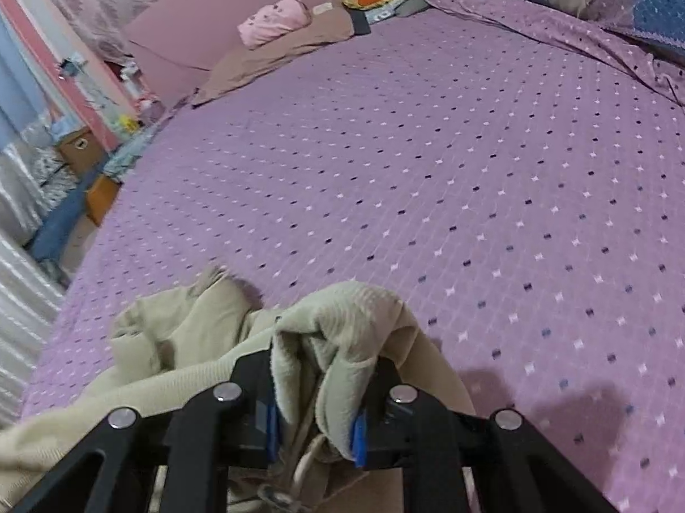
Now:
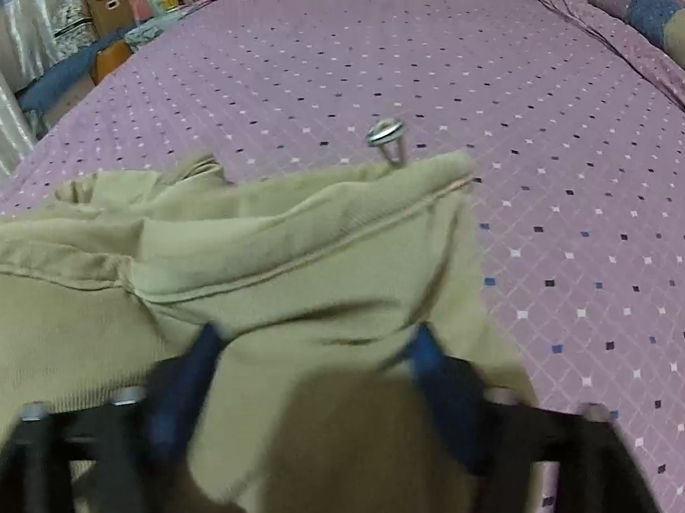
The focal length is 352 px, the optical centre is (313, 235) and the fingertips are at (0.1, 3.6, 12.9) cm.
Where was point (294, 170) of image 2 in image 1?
[279, 253]
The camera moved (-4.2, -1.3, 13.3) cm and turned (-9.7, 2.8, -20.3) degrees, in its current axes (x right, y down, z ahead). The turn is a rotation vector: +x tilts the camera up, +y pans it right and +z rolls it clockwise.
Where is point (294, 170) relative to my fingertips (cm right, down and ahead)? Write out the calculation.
Match in image 1: (279, 253)
Lens distortion: small
With the camera's turn undone = (279, 253) rotated by (9.7, -2.8, 20.3) degrees = (268, 178)
Parallax in x = 268 − 294 = -26 px
Pixels from centre = 268 − 313 = -45 px
Depth = (focal length × move right − pixels from centre × move ahead) ÷ parallax = (352 × (-4.2) − (-45) × 13.3) ÷ (-26) = (-1478.4 − (-598.5)) ÷ (-26) = -879.9 ÷ (-26) = 33.8 cm
Right of the camera = (x − centre x) × depth ÷ focal length = (294 − 313) × 33.8 ÷ 352 = -1.8 cm
Down from the camera = (y − centre y) × depth ÷ focal length = (170 − 235) × 33.8 ÷ 352 = -6.2 cm
From the fingertips = (right, down, depth) − fingertips = (-1.8, -6.2, 33.8) − (0.1, 3.6, 12.9) = (-1.9, -9.8, 20.9) cm
Is that point where the fingertips would close? no
